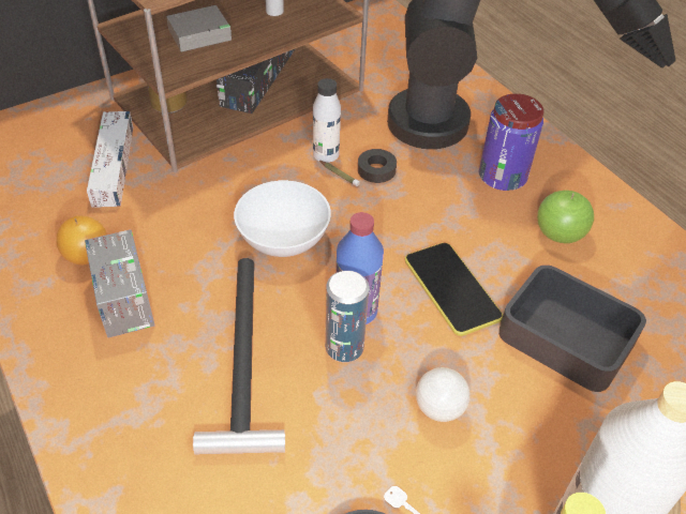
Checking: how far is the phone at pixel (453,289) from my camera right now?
1126mm

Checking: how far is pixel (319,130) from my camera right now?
1269mm

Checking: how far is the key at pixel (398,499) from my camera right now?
915mm

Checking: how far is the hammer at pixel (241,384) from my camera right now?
987mm

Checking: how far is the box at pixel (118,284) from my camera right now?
1026mm

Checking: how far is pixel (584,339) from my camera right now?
1080mm

